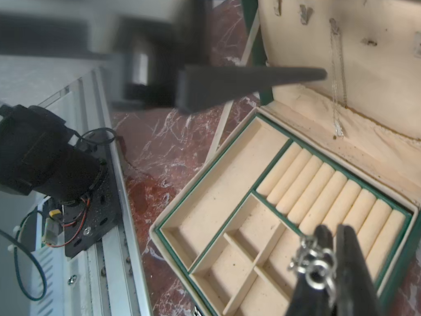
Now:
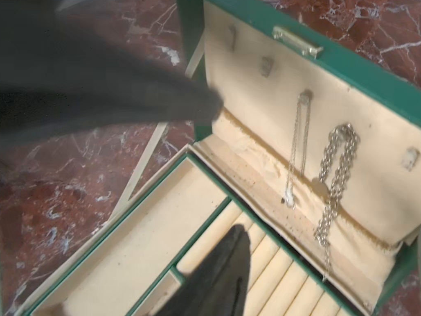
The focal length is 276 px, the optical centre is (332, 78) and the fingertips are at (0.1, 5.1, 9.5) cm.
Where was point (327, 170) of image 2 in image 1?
[362, 89]
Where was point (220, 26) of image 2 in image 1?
out of view
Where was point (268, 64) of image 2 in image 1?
[305, 11]
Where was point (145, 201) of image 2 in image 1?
[228, 151]
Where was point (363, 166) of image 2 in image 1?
[388, 72]
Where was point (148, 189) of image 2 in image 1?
[229, 142]
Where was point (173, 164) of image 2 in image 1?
[246, 122]
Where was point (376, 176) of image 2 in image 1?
[400, 77]
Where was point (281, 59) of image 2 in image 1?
[313, 1]
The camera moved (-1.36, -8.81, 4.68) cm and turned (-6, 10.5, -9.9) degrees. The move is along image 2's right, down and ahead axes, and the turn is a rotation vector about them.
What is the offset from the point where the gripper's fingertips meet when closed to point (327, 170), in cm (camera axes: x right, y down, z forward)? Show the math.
Same point in image 1: (362, 89)
Lens distortion: small
With the camera's turn undone = (362, 89) rotated by (6, -10.5, 9.9) degrees = (312, 61)
Parallax in y = 61 - 170 = -109 px
Pixels from centre = 61 - 78 = -17 px
Depth = (focal length * move down - pixels from centre * move ahead) / parallax = (276 * (-8.81) - (-17) * 4.68) / (-109) = (-2431.56 - (-79.56)) / (-109) = -2352 / (-109) = 21.6 cm
Right of the camera: about -0.4 cm
Down from the camera: about 6.7 cm
Offset = (right, down, depth) - fingertips = (-0.4, 6.7, 21.6) - (0.1, 5.1, 9.5) = (-0.5, 1.6, 12.1) cm
Would the fingertips close on that exact spot? no
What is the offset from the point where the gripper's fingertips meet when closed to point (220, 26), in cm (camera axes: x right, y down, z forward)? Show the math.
Same point in image 1: out of view, so can't triangulate
Depth by eye: about 22.1 cm
Right of the camera: about -9.0 cm
Down from the camera: about -3.9 cm
Offset = (right, down, depth) - fingertips = (-9.0, -3.9, 22.1) - (0.1, 5.1, 9.5) = (-9.1, -9.0, 12.6) cm
Would the fingertips close on that exact spot? no
